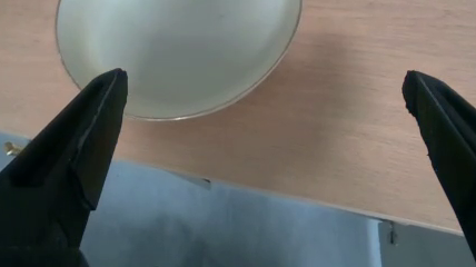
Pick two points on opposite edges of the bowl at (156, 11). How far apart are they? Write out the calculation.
Real span ≈ 14.0 cm
Endpoints: (58, 11), (299, 11)
Span in pixels = 299 - 58 = 241 px
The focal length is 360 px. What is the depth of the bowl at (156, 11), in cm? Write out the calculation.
Distance = focal length * real span / span in pixels = 360 * 14.0 / 241 = 20.9 cm
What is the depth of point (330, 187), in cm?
18.7
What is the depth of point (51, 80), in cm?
23.4
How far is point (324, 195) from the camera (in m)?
0.186
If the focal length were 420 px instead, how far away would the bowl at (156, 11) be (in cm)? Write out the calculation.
Distance = focal length * real span / span in pixels = 420 * 14.0 / 241 = 24.4 cm
